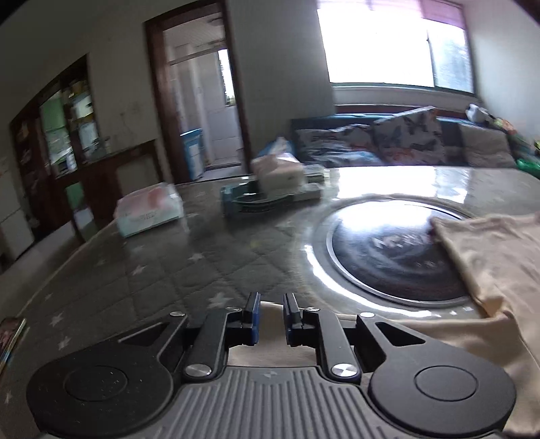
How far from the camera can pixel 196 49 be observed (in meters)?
3.295

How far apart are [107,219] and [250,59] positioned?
2.249m

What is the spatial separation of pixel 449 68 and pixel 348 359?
358.4cm

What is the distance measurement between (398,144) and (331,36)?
1590mm

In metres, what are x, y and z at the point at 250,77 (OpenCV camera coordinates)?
(-0.181, -1.372, 1.830)

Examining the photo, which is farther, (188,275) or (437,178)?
(437,178)

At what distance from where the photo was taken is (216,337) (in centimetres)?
7.9

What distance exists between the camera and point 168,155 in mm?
2249

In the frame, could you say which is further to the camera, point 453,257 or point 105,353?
point 453,257

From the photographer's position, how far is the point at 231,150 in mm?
4260

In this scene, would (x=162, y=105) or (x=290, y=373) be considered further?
(x=162, y=105)

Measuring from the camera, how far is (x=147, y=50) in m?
1.692

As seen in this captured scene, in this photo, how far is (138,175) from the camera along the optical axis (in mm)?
2222

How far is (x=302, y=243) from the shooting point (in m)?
0.321

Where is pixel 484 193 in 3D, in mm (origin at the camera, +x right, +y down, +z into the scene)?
(449, -93, 378)

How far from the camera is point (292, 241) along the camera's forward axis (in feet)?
1.071

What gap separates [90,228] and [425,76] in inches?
169.93
